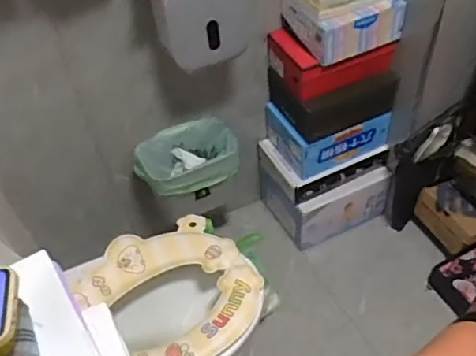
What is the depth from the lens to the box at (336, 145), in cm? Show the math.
Opposite edges: (266, 131), (387, 142)
Real span across the view: about 37.5 cm
Apparent span = sqrt((387 - 266)^2 + (142 - 131)^2) = 121 px
Focal length: about 520 px
Depth = focal length * real span / apparent span = 520 * 37.5 / 121 = 161.2 cm
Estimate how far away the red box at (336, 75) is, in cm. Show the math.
Opposite edges: (268, 50), (390, 67)
Real span across the view: about 33.6 cm
Apparent span = sqrt((390 - 268)^2 + (67 - 50)^2) = 123 px
Depth = focal length * real span / apparent span = 520 * 33.6 / 123 = 142.0 cm
